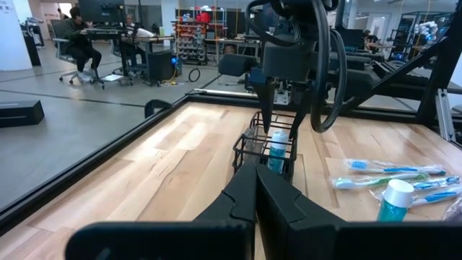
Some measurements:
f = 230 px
If I tell a helper to swap the white lid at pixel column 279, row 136 with the translucent blue bottle at pixel column 397, row 201, in which direction would they carry the white lid across the image, left or right? Format: JSON
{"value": "right"}
Sliding the translucent blue bottle at pixel column 397, row 201 toward the white lid? Push it left or right, as the camera sees it? Format: JSON
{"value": "left"}
In a Cartesian frame with y pointing up over the image, would subtracting the y of the white lid from the y of the translucent blue bottle at pixel column 397, row 201 give a positive or negative number? Format: JSON
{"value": "negative"}
Would a stick that only spans the distance from the camera to the white lid be long enough to touch the translucent blue bottle at pixel column 397, row 201 from the camera? Format: JSON
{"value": "yes"}
